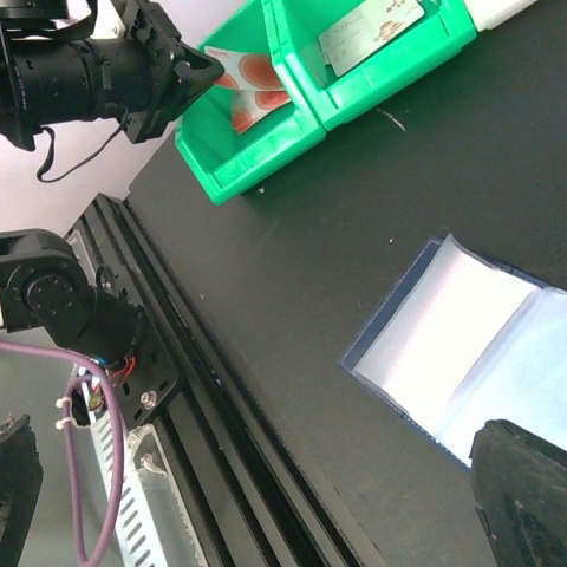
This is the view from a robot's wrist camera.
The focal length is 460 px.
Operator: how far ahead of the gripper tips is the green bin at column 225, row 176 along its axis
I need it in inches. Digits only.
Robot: 13.5
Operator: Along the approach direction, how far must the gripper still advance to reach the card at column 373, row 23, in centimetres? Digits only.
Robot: 41.8
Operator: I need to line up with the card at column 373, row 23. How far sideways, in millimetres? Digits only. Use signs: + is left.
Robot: -111
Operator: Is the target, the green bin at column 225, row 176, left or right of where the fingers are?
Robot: left
